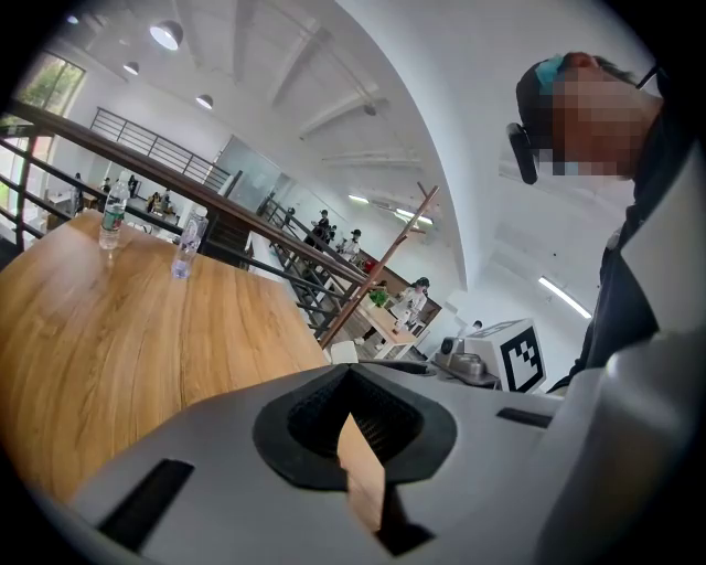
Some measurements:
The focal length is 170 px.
Question: Out of the point at (470, 306) and the point at (467, 146), which is closer in?
Answer: the point at (467, 146)

Question: Checking: how far is the point at (467, 146) from the point at (371, 320)? Roughly is fine. Spell it out.
Answer: six feet

Question: Between the point at (309, 132) and the point at (265, 170), which is nearer the lens?
Answer: the point at (309, 132)

Question: Report the depth value at the point at (275, 238). Roughly is fine. Spell it out.
Answer: three feet

Question: Between the point at (421, 268) and the point at (371, 320), which is further from where the shot was taken?
Answer: the point at (421, 268)

Question: Estimate how far the point at (421, 268) lies from the point at (275, 238) in the physical scene. Roughly is fine. Spell it out.
Answer: fourteen feet

